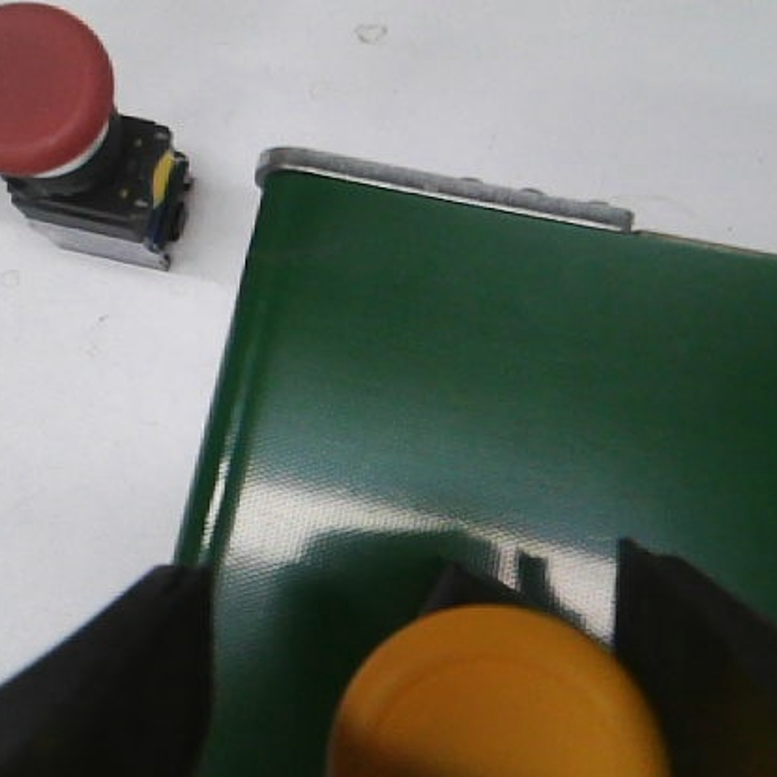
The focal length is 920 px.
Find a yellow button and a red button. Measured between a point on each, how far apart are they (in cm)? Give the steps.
Yellow button: at (497, 757), depth ≈ 10.2 cm
Red button: at (23, 75), depth ≈ 19.3 cm
Offset across the image ≈ 14.1 cm
Depth offset = 19.3 − 10.2 = 9.1 cm
Total distance = √(offset across the image² + depth offset²) = √(14.1² + 9.1²) = 16.8 cm
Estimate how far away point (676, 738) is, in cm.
10.7
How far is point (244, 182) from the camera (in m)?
0.268
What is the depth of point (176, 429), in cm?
25.6
